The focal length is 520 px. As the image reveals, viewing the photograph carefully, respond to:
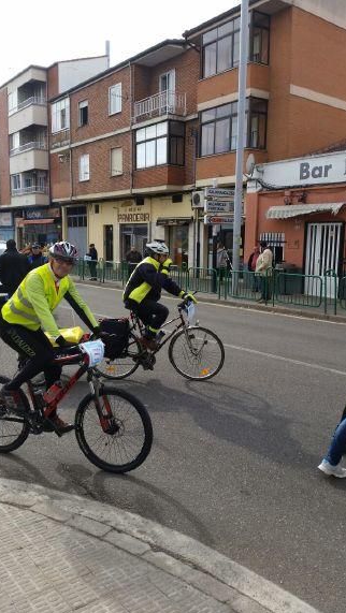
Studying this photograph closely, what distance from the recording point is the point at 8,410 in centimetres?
427

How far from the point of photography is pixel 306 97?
1975 centimetres

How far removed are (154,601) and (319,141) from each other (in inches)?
819

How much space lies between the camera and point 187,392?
607cm

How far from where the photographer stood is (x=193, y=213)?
23492mm

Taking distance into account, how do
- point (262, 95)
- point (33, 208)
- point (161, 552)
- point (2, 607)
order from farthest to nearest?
1. point (33, 208)
2. point (262, 95)
3. point (161, 552)
4. point (2, 607)

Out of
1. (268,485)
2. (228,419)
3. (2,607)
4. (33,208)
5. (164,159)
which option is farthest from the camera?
(33,208)

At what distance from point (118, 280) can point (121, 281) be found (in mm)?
475

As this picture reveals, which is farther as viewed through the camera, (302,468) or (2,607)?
(302,468)

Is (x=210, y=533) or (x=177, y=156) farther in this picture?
(x=177, y=156)

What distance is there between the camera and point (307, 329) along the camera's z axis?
1094 cm

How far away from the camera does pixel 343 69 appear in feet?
69.1

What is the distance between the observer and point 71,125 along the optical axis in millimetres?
31877

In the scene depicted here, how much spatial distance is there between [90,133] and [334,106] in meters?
14.4

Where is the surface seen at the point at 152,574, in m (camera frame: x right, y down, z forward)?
(-0.11, 1.38, 2.68)

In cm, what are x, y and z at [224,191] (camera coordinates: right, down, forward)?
(160, -360, 1631)

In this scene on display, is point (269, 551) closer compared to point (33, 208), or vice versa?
point (269, 551)

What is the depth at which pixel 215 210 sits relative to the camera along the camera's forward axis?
52.6 feet

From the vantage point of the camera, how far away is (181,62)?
23988 mm

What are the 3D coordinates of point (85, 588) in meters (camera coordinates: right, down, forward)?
(-0.42, 1.37, 2.54)

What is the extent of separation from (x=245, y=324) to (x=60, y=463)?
7.48 meters

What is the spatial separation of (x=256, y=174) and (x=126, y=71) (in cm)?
1180

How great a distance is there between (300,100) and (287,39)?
2173mm
